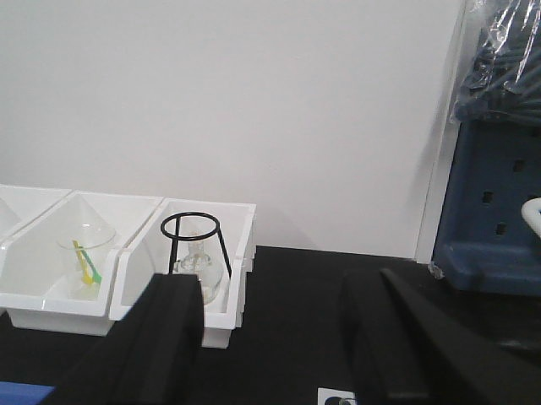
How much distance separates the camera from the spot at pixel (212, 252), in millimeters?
About 608 millimeters.
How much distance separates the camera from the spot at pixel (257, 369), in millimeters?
About 516 millimeters.
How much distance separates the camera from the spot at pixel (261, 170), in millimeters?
About 735 millimeters.
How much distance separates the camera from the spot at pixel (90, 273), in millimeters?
About 621 millimeters.
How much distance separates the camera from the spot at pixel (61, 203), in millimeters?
About 670 millimeters.
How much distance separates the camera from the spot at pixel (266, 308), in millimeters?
About 623 millimeters.
